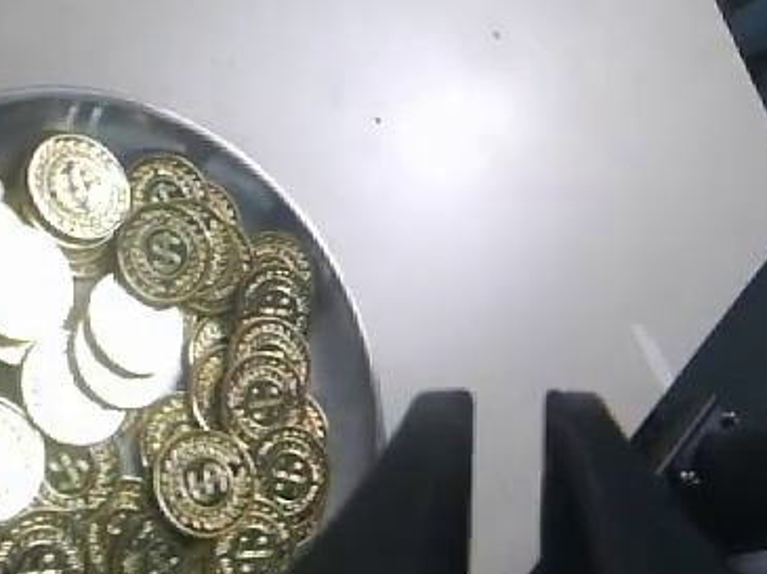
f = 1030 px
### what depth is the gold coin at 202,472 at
Around 32.8cm.

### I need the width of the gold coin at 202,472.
Around 3.3cm.

